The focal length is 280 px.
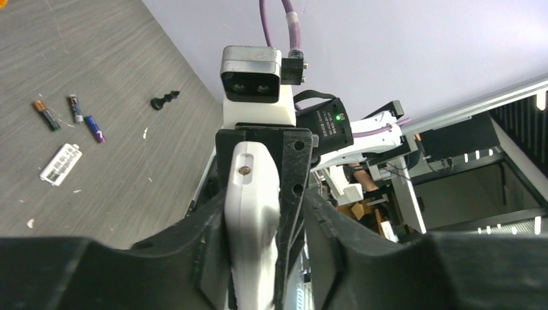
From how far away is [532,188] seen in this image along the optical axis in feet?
12.911

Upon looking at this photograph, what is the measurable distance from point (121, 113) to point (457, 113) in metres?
0.840

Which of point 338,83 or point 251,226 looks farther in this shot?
point 338,83

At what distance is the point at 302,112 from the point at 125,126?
0.340 metres

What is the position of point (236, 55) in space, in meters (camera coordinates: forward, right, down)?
(0.190, -0.026, -0.069)

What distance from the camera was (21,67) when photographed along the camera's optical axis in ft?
1.186

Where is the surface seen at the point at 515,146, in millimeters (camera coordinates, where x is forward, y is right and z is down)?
(4184, 3658, -144)

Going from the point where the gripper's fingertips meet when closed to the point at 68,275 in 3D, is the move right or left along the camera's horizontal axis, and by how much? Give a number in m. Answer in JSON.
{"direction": "left", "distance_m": 0.020}

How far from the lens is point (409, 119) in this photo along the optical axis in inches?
31.76

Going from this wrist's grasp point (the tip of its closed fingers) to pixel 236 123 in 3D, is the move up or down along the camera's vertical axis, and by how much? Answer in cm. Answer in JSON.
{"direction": "up", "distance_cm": 4.4}

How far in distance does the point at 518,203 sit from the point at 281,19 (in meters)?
5.053

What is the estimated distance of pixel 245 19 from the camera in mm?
664

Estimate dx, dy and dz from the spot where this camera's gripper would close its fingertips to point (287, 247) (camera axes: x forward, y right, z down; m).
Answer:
(0.039, 0.012, 0.044)

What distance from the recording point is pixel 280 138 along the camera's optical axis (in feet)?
0.692

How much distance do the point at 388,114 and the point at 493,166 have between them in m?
4.948

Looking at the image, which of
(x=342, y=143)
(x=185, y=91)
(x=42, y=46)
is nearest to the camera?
(x=342, y=143)

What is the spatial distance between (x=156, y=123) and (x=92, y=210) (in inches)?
8.56

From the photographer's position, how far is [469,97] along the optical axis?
0.761 metres

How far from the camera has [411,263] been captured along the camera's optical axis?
0.122ft

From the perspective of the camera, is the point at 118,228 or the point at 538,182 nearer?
the point at 118,228

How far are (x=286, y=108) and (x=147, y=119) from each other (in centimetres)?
39.8

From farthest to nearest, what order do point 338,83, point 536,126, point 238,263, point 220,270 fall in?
point 536,126 → point 338,83 → point 238,263 → point 220,270

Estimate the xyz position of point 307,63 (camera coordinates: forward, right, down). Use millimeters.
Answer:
(727, 88, -241)

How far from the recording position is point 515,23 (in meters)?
0.637

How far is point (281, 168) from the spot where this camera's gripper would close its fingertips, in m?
0.059

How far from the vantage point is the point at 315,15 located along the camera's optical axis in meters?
0.655

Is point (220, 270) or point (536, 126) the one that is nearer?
point (220, 270)
